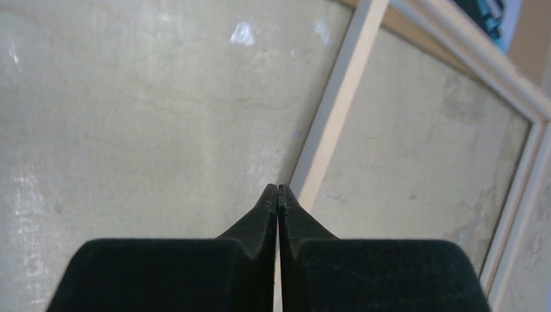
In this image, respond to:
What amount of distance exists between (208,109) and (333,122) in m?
0.10

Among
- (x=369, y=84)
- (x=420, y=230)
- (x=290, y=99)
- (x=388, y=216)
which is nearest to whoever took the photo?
(x=290, y=99)

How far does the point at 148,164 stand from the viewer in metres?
0.19

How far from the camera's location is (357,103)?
0.831 ft

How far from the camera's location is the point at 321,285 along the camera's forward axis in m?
0.03

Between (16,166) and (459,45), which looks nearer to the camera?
(16,166)

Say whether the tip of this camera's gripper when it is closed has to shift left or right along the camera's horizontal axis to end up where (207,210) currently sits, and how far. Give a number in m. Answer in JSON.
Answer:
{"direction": "left", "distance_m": 0.052}

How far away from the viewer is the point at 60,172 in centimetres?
16.9

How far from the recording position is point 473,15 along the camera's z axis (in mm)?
297

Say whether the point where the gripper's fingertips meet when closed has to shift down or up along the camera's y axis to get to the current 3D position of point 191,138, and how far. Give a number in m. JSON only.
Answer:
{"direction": "up", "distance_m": 0.031}

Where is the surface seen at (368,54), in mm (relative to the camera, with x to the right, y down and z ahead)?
(72, -87, 230)

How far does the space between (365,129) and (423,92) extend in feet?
0.27

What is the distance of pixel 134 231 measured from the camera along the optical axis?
18.9cm

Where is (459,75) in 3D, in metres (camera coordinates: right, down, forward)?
(0.196, -0.093, 0.306)

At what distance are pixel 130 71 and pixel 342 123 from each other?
0.511ft

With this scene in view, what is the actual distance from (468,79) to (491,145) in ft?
0.31

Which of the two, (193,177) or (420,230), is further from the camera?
(420,230)

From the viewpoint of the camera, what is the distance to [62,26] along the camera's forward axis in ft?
0.53

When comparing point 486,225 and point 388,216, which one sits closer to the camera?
point 388,216

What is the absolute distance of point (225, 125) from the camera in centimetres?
20.6

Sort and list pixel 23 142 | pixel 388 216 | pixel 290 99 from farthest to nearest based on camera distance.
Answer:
pixel 388 216 > pixel 290 99 > pixel 23 142

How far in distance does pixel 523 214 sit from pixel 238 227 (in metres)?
0.47

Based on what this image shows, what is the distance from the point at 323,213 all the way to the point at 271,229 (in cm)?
17.1

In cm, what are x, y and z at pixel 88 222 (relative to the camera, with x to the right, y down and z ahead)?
(-12.2, 3.9, 17.7)

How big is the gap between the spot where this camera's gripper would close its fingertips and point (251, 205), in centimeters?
7.8

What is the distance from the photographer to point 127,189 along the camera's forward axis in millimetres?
185

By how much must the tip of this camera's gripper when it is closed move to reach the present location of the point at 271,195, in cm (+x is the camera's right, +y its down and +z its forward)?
(-0.2, 0.0, -2.6)
